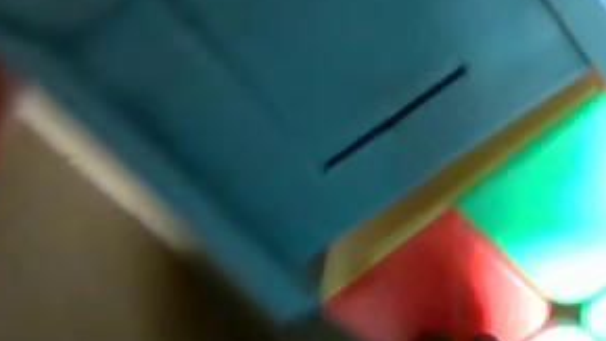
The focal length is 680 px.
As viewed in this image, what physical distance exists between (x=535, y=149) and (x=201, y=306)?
0.351 ft

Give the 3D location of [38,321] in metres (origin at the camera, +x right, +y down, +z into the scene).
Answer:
(-0.043, 0.025, 0.128)

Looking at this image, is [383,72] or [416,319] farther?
[416,319]

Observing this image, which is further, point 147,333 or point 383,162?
point 147,333

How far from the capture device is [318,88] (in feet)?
0.21

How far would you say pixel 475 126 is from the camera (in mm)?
61

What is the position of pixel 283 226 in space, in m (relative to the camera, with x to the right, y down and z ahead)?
(-0.002, 0.006, 0.072)

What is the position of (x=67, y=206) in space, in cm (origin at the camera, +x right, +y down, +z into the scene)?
(-4.5, 0.7, 14.7)

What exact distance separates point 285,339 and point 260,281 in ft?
0.32

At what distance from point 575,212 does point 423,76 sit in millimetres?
28

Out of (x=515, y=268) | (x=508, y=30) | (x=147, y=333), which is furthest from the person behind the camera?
(x=147, y=333)

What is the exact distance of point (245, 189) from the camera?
0.07 m

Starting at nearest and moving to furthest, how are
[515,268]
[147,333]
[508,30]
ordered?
[508,30] < [515,268] < [147,333]

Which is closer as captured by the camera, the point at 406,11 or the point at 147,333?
the point at 406,11

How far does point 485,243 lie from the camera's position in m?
0.08

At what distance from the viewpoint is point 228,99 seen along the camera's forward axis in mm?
66

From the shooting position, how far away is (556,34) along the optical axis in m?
0.06

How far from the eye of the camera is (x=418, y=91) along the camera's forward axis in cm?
6.0

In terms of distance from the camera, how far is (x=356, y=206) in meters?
0.07

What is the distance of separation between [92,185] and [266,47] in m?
0.10

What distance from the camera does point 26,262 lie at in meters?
0.13

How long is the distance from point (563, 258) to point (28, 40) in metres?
0.06
